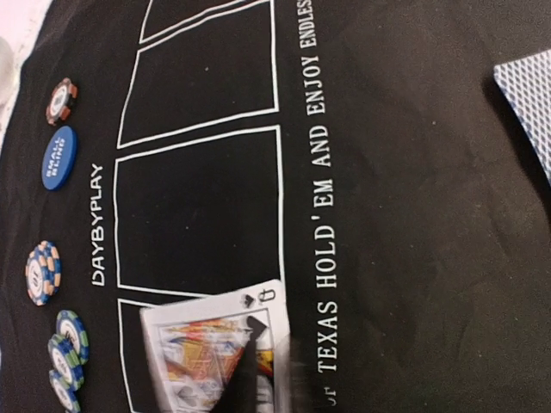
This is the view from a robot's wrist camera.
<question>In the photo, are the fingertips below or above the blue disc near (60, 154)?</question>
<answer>Below</answer>
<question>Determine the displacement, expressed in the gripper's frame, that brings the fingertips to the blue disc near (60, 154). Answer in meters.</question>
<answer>left by 0.154 / up by 0.045 / forward by 0.107</answer>
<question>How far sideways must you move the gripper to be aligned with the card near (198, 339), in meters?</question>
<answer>left by 0.033</answer>
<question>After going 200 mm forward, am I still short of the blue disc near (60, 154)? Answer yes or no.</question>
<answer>No</answer>
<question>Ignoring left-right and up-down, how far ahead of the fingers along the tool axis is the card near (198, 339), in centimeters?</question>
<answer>1.7</answer>
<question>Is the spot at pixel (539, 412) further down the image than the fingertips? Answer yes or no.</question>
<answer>Yes</answer>
